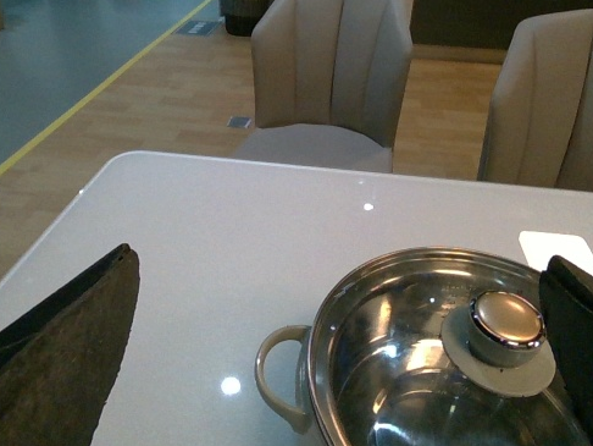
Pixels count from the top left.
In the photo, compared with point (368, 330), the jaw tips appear higher.
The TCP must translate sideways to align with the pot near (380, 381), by 6.6 cm to the right.
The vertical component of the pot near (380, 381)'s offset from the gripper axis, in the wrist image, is 29.8 cm down.
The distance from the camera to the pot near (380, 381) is 41.3 cm.
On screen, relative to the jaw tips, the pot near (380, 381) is lower.
